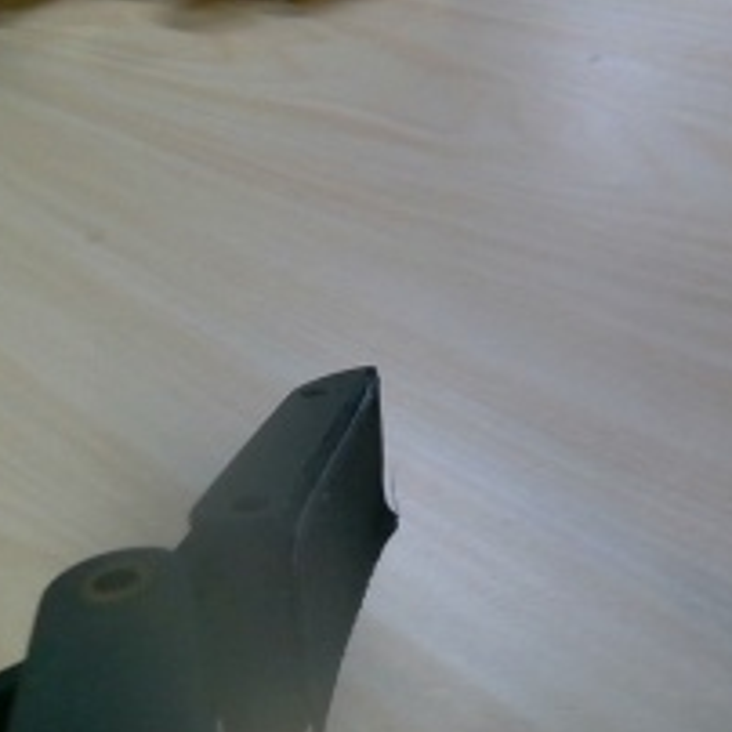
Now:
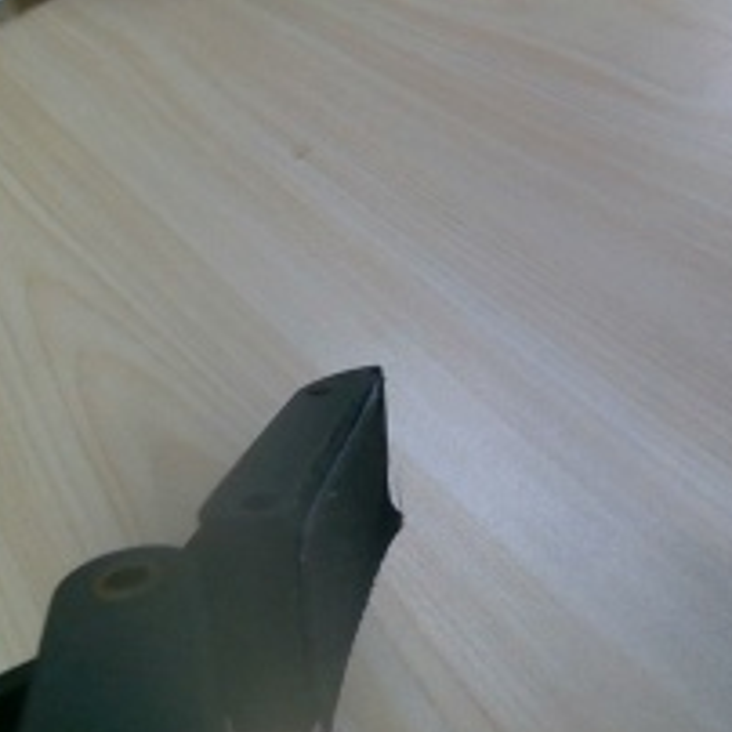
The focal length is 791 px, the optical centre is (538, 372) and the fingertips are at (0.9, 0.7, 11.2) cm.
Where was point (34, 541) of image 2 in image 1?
out of view
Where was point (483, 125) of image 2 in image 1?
[271, 187]
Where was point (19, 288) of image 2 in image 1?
out of view
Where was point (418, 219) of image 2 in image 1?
[212, 283]
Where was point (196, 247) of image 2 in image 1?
out of view
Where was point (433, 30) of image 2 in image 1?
[219, 106]
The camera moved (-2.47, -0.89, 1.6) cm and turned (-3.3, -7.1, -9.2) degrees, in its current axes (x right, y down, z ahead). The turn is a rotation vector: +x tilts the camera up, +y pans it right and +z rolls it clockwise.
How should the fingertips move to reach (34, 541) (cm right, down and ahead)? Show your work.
In image 1: out of view, so can't triangulate
Depth by eye ≈ 16.4 cm
Right of the camera ≈ -10.6 cm
Down from the camera ≈ 3.6 cm
Offset = (right, down, depth) - fingertips = (-10.6, 3.6, 16.4) - (0.9, 0.7, 11.2) = (-11.5, 2.9, 5.2) cm
Is that point where the fingertips would close? no
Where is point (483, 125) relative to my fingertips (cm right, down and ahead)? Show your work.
In image 1: (271, 187)
Lens distortion: small
With the camera's turn undone = (271, 187) rotated by (3.3, 7.1, 9.2) degrees = (408, 113)
Disparity in x = 408 - 483 = -75 px
Pixels from centre = 408 - 538 = -130 px
Depth = (focal length × move right - pixels from centre × move ahead) / disparity = (791 × (-2.47) - (-130) × 1.6) / (-75) = (-1953.77 - (-208)) / (-75) = -1745.77 / (-75) = 23.3 cm
Right of the camera = (x - centre x) × depth / focal length = (483 - 538) × 23.3 / 791 = -1.6 cm
Down from the camera = (y - centre y) × depth / focal length = (125 - 372) × 23.3 / 791 = -7.3 cm
Offset = (right, down, depth) - fingertips = (-1.6, -7.3, 23.3) - (0.9, 0.7, 11.2) = (-2.5, -8.0, 12.1) cm
Is that point where the fingertips would close? no
